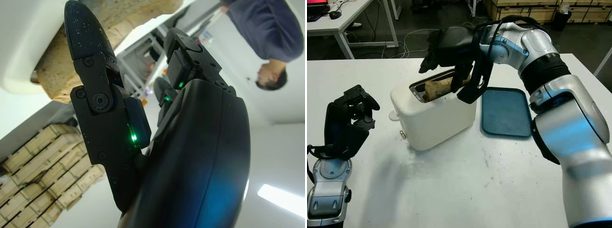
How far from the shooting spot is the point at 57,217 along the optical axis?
90.31 inches

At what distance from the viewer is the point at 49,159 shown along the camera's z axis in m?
2.590

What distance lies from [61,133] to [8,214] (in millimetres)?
1454

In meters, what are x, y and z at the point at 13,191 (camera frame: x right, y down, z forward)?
(-2.148, 1.267, 2.211)

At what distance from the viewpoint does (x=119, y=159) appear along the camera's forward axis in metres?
0.071

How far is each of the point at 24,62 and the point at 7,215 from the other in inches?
128.47

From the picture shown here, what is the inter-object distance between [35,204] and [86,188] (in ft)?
2.600

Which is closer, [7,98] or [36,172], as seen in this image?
[7,98]

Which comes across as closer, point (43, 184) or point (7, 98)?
point (7, 98)

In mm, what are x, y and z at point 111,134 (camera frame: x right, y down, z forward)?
(-19, 11, 73)

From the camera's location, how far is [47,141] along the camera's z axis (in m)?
2.698

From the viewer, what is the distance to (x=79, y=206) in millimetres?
2751

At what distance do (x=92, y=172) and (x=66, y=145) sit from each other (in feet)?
2.383

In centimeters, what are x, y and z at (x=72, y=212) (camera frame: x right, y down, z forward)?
(-142.8, 188.4, 266.1)

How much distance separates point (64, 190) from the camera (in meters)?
2.574

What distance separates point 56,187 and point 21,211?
22.00 inches

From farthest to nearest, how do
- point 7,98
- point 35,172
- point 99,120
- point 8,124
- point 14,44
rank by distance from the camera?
1. point 35,172
2. point 8,124
3. point 7,98
4. point 14,44
5. point 99,120

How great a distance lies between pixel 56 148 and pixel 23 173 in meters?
0.594

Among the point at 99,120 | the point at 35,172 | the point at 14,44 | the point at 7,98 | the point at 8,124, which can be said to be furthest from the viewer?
the point at 35,172

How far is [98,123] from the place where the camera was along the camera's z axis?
0.073 meters

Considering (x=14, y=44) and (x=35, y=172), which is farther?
(x=35, y=172)

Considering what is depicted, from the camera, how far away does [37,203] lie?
2.287 meters

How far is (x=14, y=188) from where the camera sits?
223.1 centimetres
